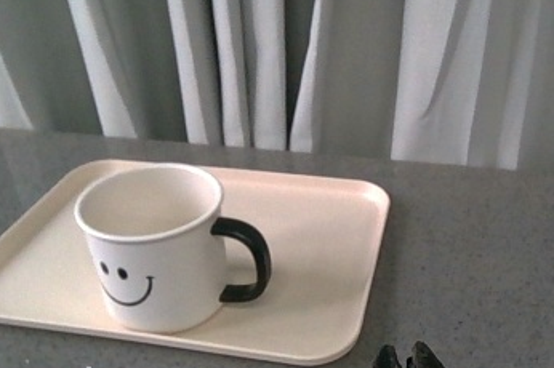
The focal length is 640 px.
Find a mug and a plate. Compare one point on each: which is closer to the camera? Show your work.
Mug: at (151, 220), depth ≈ 47.5 cm
Plate: at (322, 224), depth ≈ 55.4 cm
Compare the depths: 47.5 < 55.4
Answer: mug
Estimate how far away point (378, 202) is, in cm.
57.9
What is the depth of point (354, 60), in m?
0.612
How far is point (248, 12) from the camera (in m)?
0.597
